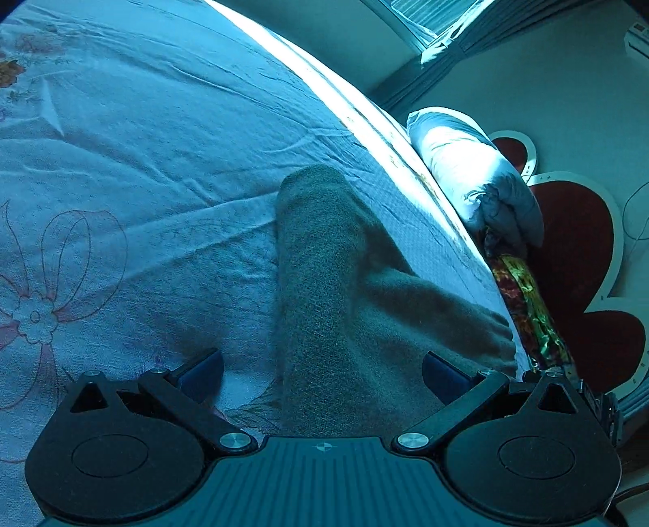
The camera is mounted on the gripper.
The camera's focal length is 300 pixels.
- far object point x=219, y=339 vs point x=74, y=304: Point x=219, y=339
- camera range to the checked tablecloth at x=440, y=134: No checked tablecloth in view
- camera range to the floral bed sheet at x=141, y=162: 6.1 inches
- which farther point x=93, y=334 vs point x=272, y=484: Point x=93, y=334
